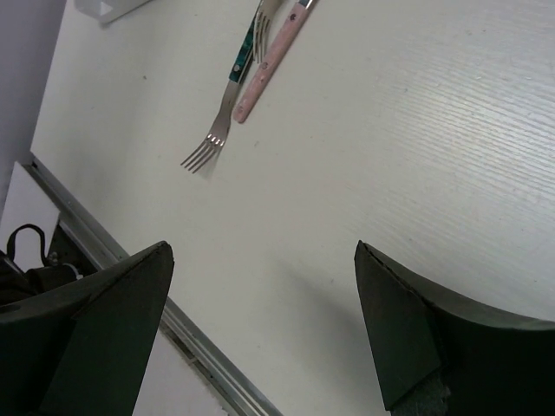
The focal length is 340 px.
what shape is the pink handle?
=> It's long, thin and mostly straight, with a rounded end.
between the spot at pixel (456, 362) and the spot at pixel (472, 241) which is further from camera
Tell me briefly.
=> The spot at pixel (472, 241), by depth.
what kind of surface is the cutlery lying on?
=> It's on a smooth, whitish tabletop.
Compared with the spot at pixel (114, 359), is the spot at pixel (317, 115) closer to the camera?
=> no
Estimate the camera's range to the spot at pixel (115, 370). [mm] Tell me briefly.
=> Around 97 mm.
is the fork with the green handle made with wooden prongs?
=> no, its prongs are metal
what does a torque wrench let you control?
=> how tightly a bolt is turned
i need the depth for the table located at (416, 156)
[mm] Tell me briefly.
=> It's about 245 mm away.
